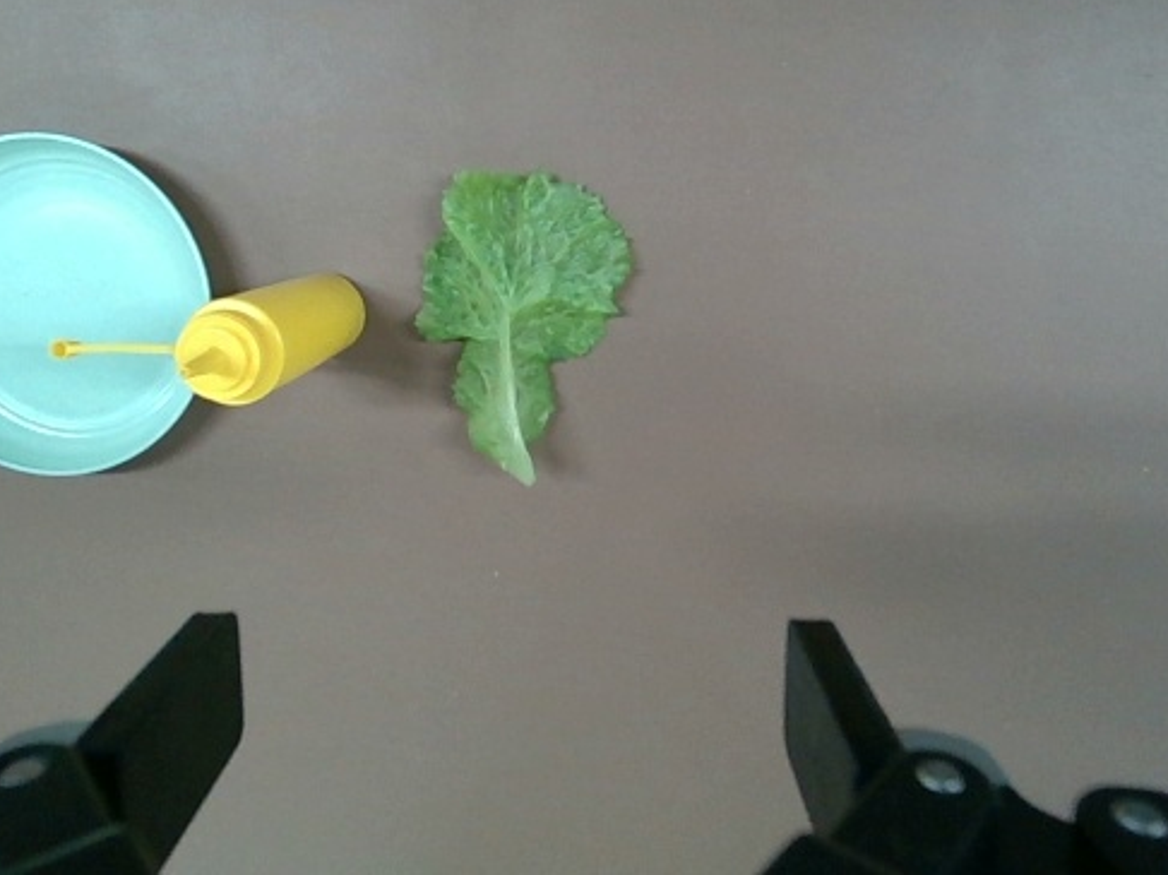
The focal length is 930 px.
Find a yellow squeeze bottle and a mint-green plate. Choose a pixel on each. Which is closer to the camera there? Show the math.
Yellow squeeze bottle: pixel (248, 344), depth ≈ 40.0 cm
Mint-green plate: pixel (34, 239), depth ≈ 54.6 cm
Compare the depths: 40.0 < 54.6
Answer: yellow squeeze bottle
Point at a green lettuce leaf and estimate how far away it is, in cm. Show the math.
Location: (525, 268)
Edge pixels: (457, 400), (567, 183)
Size in the image = sqrt((567 - 457)^2 + (400 - 183)^2) = 243 px
True size ≈ 13.8 cm
Depth = focal length * true size / size in the image = 930 * 13.8 / 243 = 52.8 cm
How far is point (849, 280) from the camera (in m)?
0.525
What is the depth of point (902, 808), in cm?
9.8
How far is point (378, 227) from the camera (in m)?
0.539
